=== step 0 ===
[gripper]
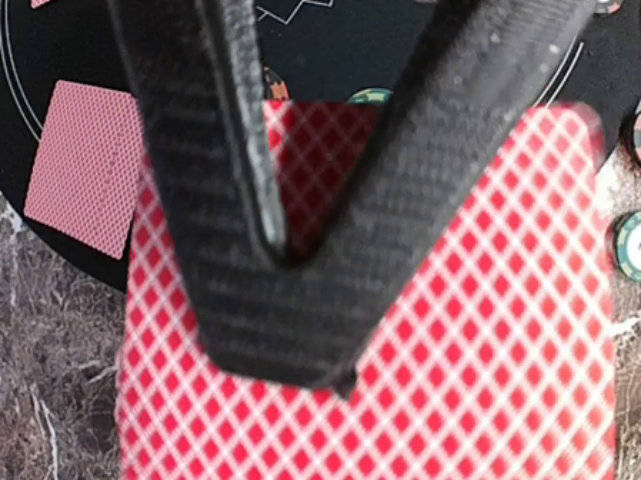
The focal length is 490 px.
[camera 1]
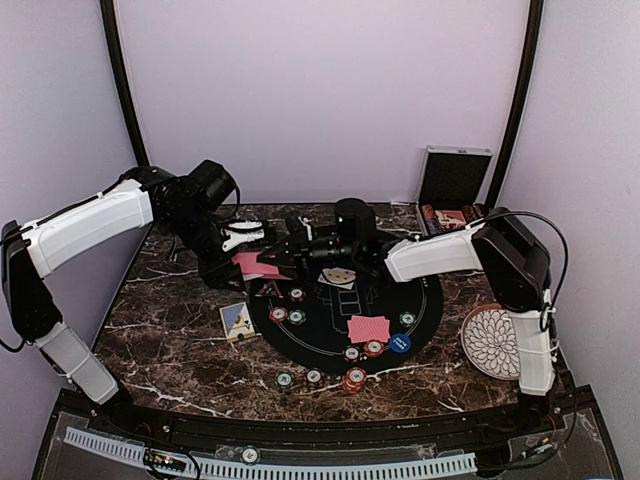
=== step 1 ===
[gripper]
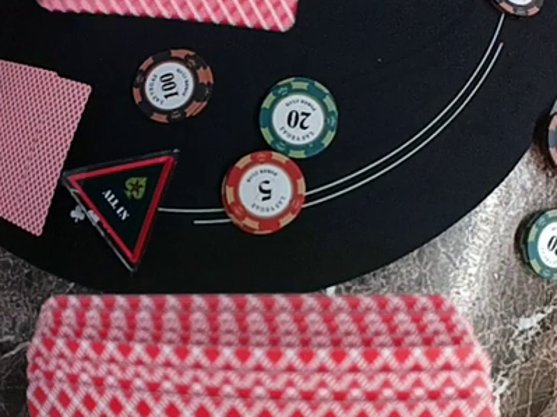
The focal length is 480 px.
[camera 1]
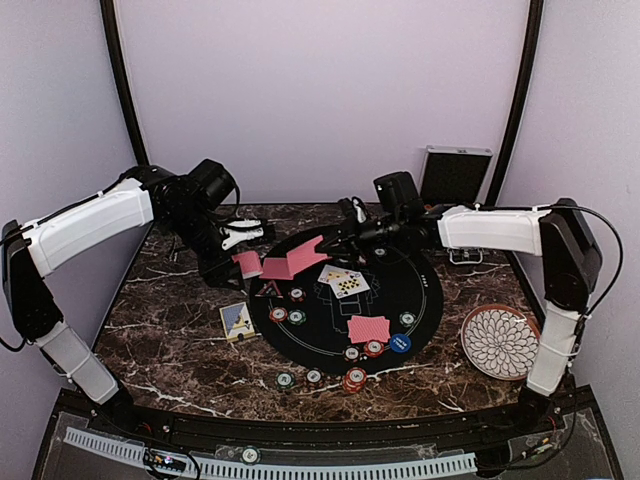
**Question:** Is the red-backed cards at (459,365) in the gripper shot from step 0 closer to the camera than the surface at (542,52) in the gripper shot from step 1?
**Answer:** Yep.

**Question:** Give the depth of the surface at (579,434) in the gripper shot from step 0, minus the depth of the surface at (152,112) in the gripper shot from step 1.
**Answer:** -19.5 cm.

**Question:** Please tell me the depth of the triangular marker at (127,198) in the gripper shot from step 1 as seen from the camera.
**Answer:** Roughly 24.6 cm.

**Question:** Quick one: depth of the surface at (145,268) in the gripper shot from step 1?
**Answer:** Roughly 25.1 cm.

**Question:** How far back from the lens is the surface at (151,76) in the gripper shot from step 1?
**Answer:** Roughly 24.3 cm.

